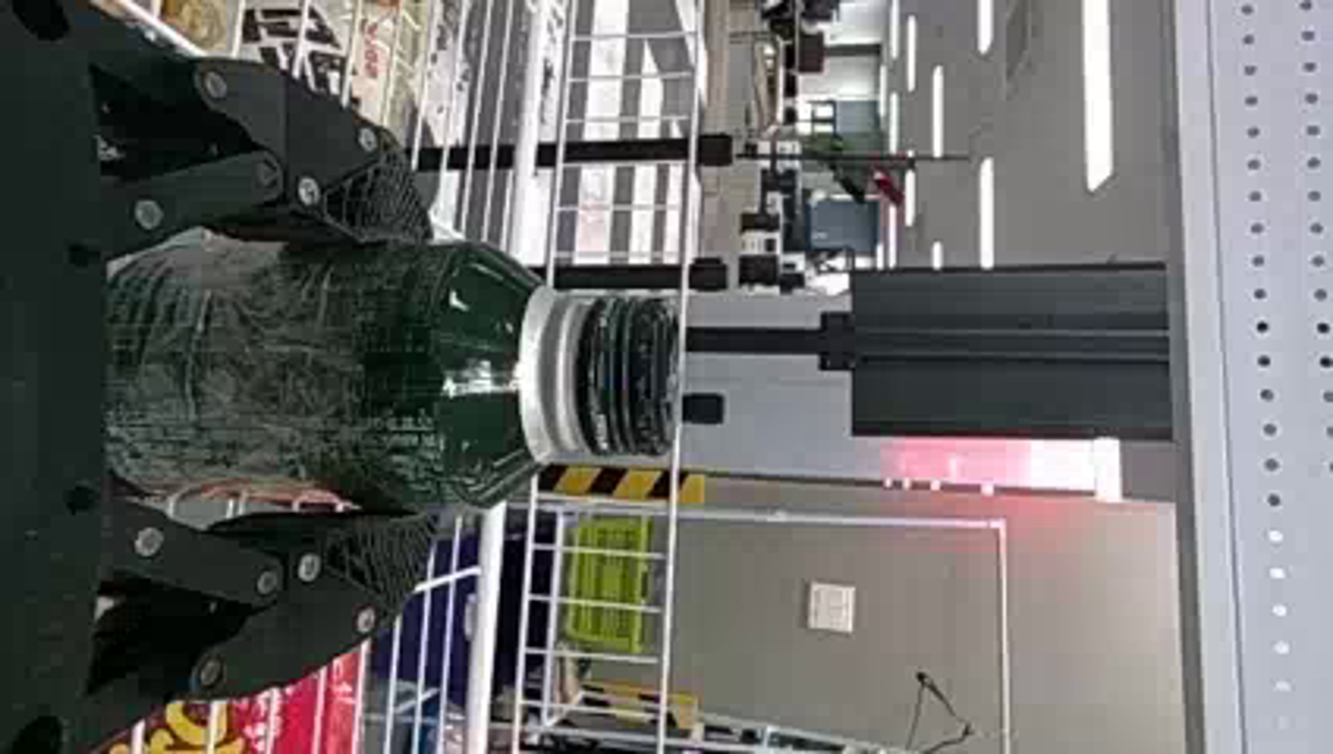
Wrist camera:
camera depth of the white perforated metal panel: 13 inches
